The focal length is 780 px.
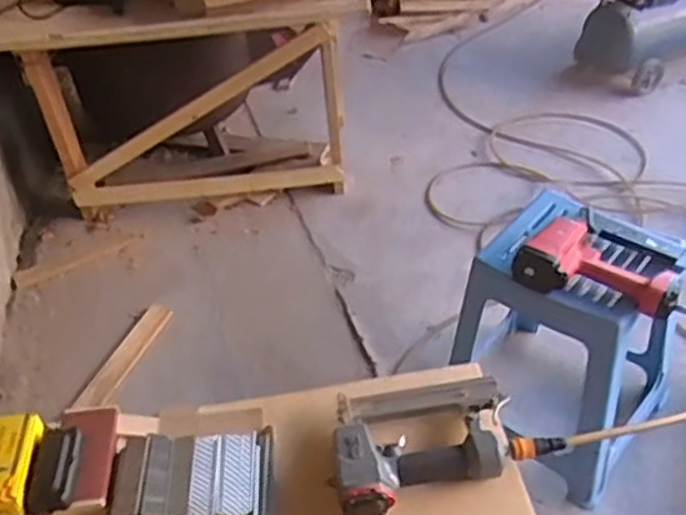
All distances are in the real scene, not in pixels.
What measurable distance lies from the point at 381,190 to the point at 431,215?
0.509 ft

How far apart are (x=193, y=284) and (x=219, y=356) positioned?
0.19 m

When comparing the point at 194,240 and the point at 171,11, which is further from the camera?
the point at 194,240

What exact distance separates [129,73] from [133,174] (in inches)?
10.46

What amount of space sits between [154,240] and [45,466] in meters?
1.13

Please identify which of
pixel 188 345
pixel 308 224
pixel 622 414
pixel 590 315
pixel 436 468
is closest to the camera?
pixel 436 468

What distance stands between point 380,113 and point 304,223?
15.26 inches

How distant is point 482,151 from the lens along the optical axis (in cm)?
214.6

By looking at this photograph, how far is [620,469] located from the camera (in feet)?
4.92

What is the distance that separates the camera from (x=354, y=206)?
206.1cm

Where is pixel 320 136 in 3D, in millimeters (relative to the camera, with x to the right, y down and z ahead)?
(-66, -353, 2289)

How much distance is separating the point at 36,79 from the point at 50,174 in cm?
40.2

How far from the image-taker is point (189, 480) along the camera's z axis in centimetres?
89.4

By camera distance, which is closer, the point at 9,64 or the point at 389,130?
the point at 9,64

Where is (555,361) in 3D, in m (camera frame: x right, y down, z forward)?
(0.474, 0.233, 1.728)

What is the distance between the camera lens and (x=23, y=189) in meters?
2.12

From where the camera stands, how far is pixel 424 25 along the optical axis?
2.49m

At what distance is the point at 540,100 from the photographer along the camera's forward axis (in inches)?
89.35

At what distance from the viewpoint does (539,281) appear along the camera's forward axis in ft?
4.21

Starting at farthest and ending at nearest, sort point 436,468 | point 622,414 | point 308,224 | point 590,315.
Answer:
point 308,224, point 622,414, point 590,315, point 436,468

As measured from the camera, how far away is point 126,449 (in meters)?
0.94

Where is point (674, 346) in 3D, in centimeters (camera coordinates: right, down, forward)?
(72.7, 19.6, 170.3)

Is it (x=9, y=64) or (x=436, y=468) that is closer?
(x=436, y=468)
